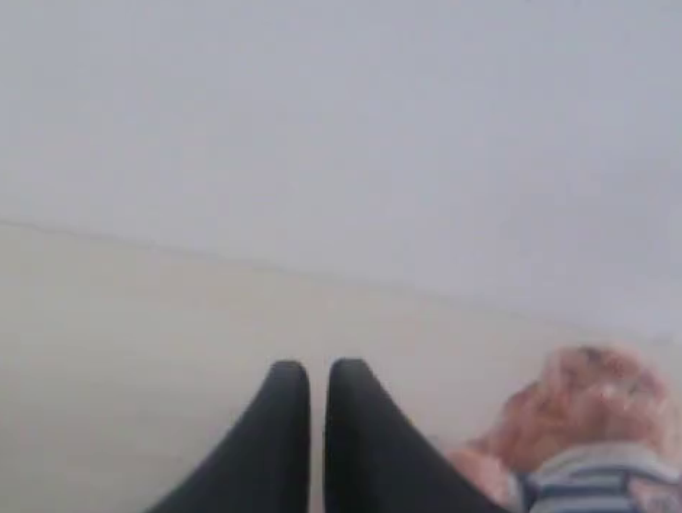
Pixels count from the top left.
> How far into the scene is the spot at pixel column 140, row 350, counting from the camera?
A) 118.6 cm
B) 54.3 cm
B) 54.3 cm
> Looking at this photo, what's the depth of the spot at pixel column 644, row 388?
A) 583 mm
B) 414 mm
B) 414 mm
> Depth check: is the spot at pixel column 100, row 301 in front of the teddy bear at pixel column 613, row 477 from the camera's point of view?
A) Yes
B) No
B) No
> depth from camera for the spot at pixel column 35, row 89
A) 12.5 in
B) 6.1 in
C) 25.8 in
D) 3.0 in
C) 25.8 in
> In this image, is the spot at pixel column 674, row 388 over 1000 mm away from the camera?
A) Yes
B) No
B) No
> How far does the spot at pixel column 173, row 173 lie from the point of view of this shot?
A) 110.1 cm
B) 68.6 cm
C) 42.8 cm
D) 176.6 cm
B) 68.6 cm
